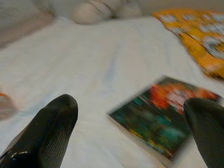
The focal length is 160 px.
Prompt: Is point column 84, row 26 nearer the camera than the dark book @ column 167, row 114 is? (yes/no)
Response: No.

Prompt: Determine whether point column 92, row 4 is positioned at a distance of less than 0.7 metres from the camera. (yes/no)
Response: No.

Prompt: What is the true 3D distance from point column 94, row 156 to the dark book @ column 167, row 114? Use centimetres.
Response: 15.0

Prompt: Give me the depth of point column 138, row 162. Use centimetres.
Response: 24.0

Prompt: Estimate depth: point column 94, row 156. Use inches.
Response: 10.0

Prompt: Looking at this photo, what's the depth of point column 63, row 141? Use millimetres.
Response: 81

